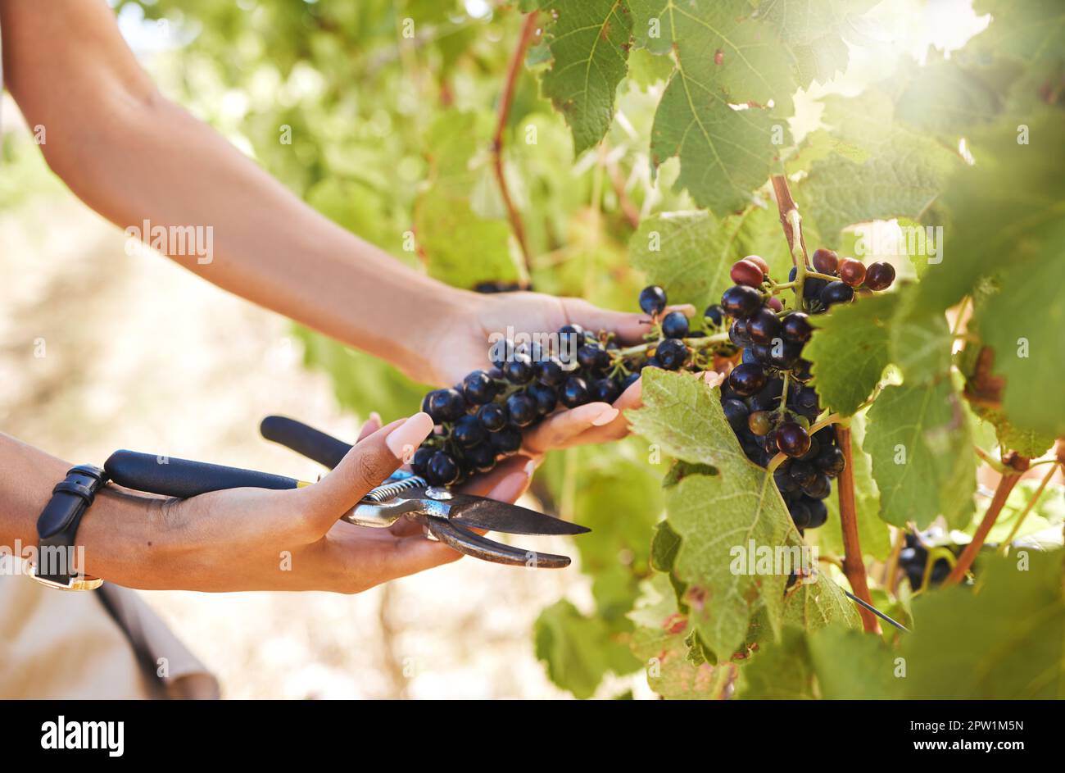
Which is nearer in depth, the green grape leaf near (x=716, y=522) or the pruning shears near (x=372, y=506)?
the green grape leaf
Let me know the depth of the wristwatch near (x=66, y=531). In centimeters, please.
54 centimeters
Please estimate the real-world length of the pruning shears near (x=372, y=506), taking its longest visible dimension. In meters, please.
0.21 meters
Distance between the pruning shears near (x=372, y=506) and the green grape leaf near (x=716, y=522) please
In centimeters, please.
17 centimeters
